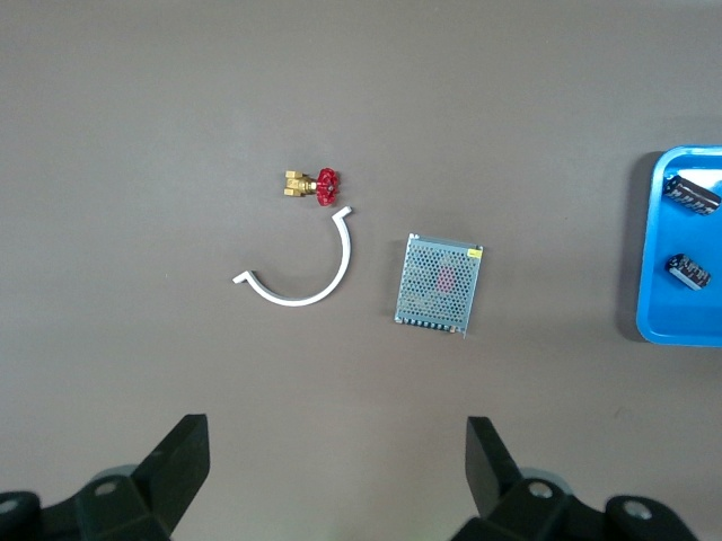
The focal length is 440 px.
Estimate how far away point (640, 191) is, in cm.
59.6
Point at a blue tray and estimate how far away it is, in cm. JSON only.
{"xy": [675, 315], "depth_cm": 61.3}
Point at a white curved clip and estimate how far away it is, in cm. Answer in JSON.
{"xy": [246, 276], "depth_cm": 62.8}
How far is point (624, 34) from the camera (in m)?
0.571
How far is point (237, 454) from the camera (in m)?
0.693
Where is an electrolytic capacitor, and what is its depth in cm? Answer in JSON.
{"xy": [683, 191], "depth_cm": 55.9}
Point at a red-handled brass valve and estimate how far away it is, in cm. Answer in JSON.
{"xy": [299, 185], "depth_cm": 60.7}
